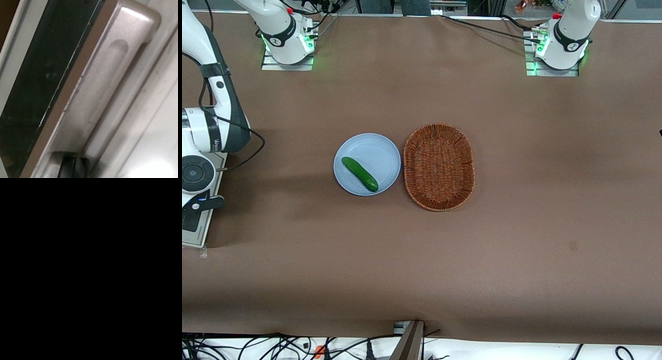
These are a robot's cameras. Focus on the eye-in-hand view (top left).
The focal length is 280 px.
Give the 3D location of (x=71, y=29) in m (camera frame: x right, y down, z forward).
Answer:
(-0.013, -0.043, 0.198)

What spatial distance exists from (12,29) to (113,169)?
174mm

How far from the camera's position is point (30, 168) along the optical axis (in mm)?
155

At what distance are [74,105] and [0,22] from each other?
196 mm

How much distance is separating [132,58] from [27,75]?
13.4cm

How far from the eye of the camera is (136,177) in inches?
6.98

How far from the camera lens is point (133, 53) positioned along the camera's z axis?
13.4 centimetres

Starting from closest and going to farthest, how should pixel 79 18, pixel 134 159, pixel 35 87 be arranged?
pixel 134 159
pixel 79 18
pixel 35 87

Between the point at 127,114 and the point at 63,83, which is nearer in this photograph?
the point at 127,114

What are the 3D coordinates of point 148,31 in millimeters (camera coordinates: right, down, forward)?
(28, -28, 130)

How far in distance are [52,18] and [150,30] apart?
111 mm

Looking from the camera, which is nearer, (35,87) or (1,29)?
(35,87)

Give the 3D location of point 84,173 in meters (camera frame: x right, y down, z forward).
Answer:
(-0.002, 0.039, 0.131)

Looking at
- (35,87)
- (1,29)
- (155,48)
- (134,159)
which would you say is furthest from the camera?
(1,29)

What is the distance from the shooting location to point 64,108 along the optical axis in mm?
137

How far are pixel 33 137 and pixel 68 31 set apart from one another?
3.67 inches

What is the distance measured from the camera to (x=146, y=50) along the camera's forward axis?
0.136m

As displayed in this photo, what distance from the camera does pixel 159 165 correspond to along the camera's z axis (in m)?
0.185

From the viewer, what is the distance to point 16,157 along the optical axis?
0.803 ft

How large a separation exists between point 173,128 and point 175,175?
0.216ft

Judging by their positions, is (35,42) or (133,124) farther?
(35,42)

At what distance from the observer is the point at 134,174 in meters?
0.173

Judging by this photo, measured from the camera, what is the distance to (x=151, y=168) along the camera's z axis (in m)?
0.181
